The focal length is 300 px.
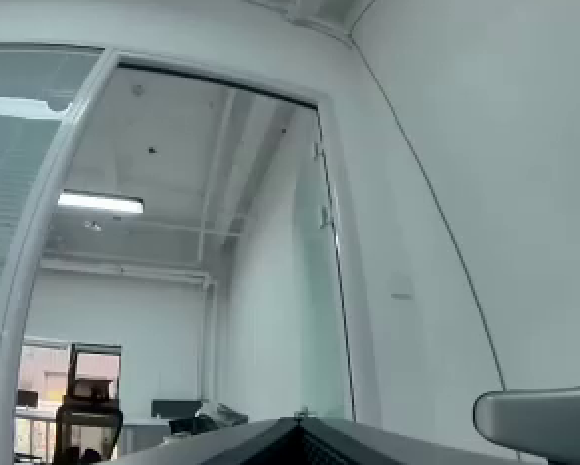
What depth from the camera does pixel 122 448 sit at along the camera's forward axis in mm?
3155

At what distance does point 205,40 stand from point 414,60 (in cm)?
97.3

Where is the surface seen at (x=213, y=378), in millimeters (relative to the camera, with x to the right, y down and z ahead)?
(-1172, 2180, 4106)

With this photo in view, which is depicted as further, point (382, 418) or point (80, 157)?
point (80, 157)

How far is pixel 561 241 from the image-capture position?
582 millimetres

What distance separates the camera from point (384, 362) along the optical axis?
2.839 ft

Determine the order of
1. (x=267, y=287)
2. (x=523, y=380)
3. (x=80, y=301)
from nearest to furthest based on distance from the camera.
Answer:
(x=523, y=380), (x=267, y=287), (x=80, y=301)

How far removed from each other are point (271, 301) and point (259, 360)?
0.636 meters

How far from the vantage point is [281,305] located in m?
2.366

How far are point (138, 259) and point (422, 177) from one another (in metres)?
4.364

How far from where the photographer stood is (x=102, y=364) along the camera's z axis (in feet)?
12.474

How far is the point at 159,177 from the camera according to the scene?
3783 mm

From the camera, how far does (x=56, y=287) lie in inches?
155.05

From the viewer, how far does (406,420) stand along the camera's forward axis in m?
0.791

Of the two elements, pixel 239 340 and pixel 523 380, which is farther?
pixel 239 340

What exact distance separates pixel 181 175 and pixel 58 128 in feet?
9.905

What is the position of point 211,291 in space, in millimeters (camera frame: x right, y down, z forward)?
(-1299, 950, 4786)

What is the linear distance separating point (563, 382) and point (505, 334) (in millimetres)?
199

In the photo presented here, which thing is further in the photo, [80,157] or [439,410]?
[80,157]

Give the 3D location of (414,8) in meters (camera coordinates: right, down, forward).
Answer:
(0.591, -1.115, 1.266)

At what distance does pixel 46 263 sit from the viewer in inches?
148.97

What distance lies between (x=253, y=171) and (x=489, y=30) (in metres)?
3.023

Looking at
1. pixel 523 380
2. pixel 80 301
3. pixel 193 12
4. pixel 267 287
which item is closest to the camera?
pixel 523 380
